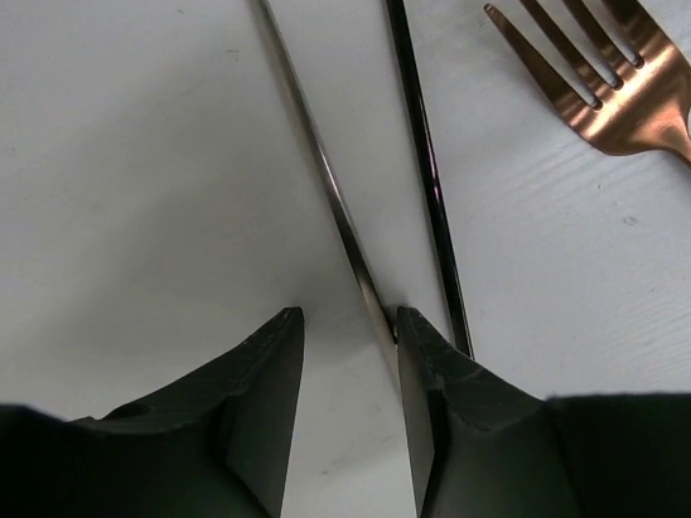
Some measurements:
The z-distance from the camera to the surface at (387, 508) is 0.200 m.
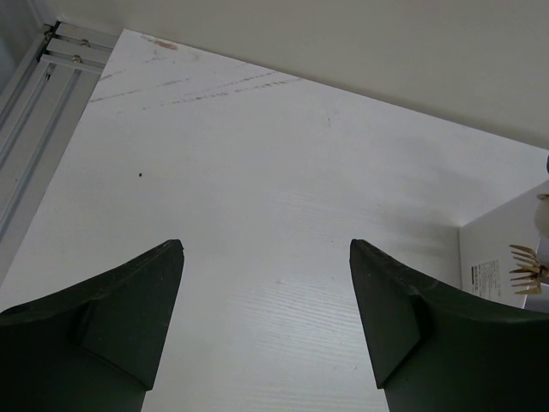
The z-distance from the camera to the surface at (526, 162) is 0.528 m.
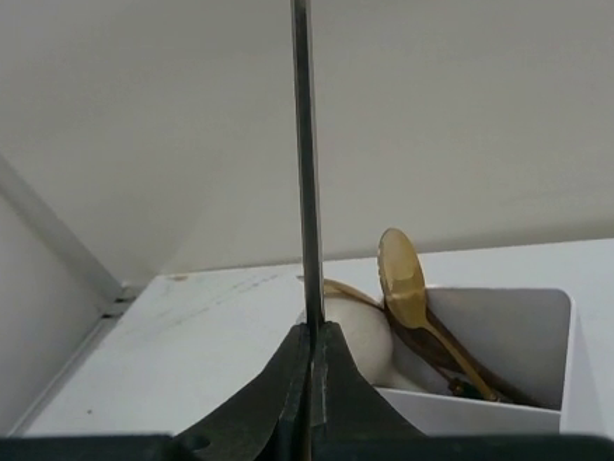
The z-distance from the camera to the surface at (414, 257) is 0.259 m.
